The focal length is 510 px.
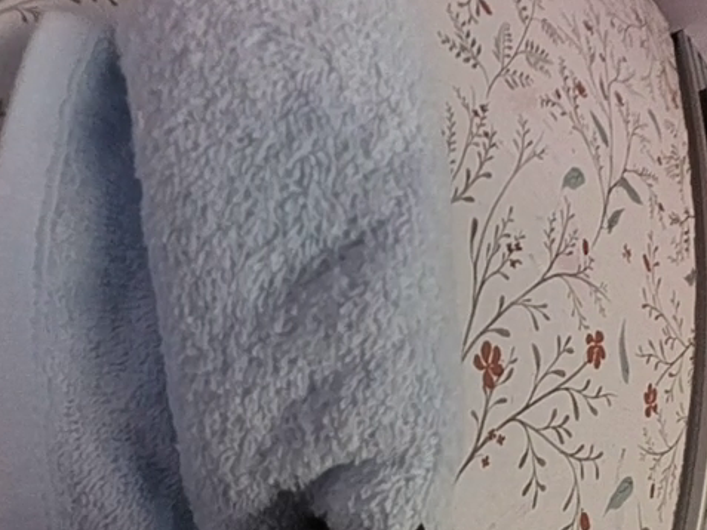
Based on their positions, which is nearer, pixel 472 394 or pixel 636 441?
pixel 472 394

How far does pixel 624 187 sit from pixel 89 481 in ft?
0.96

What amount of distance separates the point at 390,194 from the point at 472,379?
10.0 cm

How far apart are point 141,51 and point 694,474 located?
13.82 inches

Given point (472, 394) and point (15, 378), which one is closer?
point (15, 378)

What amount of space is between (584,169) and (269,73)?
208 millimetres

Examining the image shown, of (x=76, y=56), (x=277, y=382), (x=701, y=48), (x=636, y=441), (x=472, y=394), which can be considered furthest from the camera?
(x=701, y=48)

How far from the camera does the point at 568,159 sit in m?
0.23

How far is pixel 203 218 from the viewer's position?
82 millimetres

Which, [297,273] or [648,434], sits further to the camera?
[648,434]

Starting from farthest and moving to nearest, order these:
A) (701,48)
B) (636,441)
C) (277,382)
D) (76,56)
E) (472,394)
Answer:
(701,48), (636,441), (472,394), (76,56), (277,382)

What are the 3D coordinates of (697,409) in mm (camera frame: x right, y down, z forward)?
(225, 93, 269)

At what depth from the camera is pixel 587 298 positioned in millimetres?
214

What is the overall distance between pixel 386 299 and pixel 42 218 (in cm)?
7.4

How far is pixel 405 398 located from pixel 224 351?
0.03 metres

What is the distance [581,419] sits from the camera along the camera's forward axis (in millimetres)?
193

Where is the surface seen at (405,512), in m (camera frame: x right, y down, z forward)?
(0.008, 0.040, 0.074)

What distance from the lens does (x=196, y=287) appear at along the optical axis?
0.08 meters

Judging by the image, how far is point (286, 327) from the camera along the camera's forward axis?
81 mm

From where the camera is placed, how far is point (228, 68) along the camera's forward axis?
81mm

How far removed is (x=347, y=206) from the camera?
0.271 feet

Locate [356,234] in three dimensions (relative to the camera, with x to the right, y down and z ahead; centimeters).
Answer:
(0.0, -0.5, 8.2)

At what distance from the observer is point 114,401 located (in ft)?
0.31
